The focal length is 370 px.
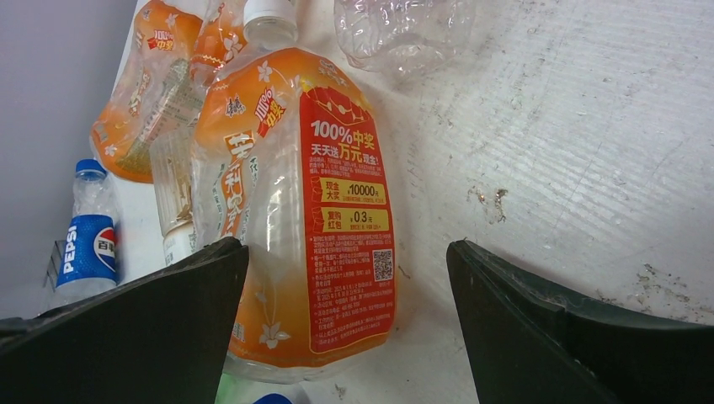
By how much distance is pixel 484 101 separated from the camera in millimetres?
169

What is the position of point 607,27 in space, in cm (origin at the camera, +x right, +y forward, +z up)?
(9.9, 14.1, 6.8)

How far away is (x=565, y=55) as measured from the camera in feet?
0.49

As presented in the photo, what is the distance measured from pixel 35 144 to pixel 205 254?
548mm

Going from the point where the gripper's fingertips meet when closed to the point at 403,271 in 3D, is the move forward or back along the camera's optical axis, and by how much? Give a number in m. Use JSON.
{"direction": "forward", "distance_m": 0.040}

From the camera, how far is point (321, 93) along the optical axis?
0.15 meters

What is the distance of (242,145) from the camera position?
17.4cm

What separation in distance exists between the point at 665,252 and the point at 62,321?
0.17 m

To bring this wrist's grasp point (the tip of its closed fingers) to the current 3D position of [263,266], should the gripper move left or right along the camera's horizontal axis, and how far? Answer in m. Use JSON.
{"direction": "left", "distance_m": 0.032}

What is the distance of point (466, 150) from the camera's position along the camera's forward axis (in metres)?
0.17

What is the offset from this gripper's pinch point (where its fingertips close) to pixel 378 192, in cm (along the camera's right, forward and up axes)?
(1.3, 0.9, 2.2)

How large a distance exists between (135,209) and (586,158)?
43.2 cm

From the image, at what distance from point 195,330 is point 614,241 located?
14.6 centimetres

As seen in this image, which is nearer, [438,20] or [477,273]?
[477,273]

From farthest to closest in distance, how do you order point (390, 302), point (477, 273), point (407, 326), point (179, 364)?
point (407, 326)
point (390, 302)
point (477, 273)
point (179, 364)

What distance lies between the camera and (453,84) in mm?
180

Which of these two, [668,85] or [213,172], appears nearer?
[668,85]

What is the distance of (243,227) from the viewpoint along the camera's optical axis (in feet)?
0.51

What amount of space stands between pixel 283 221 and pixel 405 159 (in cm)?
8.2

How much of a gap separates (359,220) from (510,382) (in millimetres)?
78

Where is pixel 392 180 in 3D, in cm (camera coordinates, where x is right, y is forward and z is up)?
(2.1, 19.8, 1.1)

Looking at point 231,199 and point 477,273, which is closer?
point 477,273

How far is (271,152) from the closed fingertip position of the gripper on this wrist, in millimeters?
51

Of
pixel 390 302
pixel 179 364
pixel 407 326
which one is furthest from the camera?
pixel 407 326

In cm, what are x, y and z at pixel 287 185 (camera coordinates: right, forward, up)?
(-2.6, 14.3, 0.6)

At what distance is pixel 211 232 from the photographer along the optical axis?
184mm

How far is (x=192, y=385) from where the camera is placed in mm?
100
